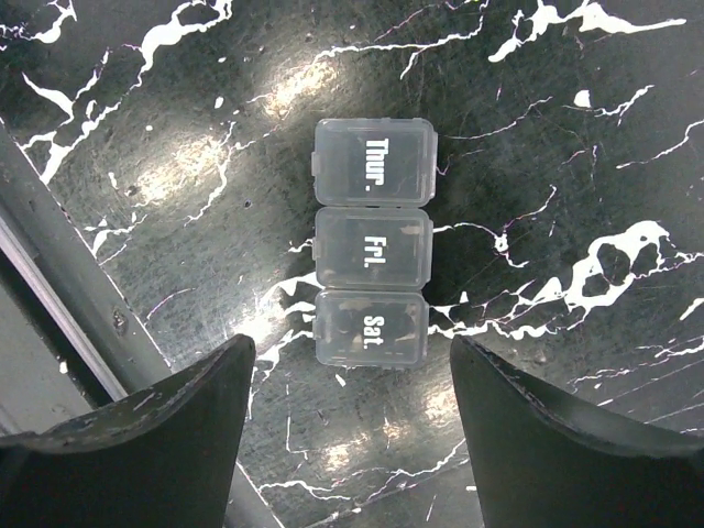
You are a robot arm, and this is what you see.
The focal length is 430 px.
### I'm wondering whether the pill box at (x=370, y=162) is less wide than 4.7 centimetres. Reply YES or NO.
YES

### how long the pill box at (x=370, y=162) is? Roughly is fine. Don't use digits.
Four centimetres

